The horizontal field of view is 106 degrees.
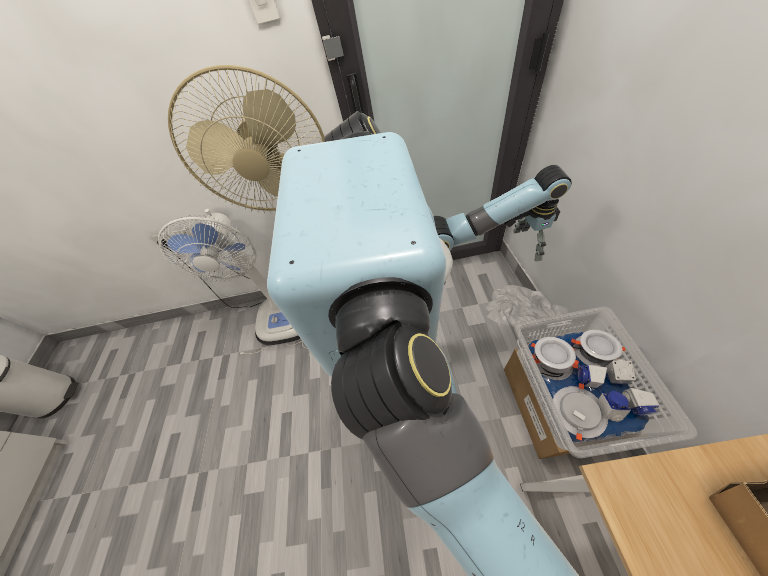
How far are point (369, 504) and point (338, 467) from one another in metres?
0.198

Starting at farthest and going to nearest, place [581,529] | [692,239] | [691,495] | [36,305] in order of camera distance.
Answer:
[36,305] → [581,529] → [692,239] → [691,495]

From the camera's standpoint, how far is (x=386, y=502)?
1208 mm

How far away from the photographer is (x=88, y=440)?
156.5cm

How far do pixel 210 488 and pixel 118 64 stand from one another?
167.9 cm

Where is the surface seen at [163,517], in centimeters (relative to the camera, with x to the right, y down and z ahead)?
(-99.3, 103.3, 130.4)

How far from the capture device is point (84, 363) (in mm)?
1865

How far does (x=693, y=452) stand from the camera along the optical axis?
57.6 cm

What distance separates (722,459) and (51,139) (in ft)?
6.844

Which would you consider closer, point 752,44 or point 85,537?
point 752,44

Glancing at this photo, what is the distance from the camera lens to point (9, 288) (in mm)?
1562

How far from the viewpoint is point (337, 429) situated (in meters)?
1.400

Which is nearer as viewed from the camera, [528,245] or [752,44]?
[752,44]

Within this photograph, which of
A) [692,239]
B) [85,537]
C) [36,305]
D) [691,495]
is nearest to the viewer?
[691,495]

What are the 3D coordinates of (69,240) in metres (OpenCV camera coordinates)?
(-1.492, -0.225, 1.373)

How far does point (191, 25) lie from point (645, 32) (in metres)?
1.225

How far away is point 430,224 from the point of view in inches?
13.65

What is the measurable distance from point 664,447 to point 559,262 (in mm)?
756

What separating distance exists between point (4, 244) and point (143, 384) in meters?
0.919

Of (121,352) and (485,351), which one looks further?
(121,352)

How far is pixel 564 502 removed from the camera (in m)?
1.121

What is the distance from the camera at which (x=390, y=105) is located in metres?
1.097

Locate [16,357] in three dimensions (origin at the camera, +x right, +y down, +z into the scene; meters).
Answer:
(-2.245, 0.425, 1.769)
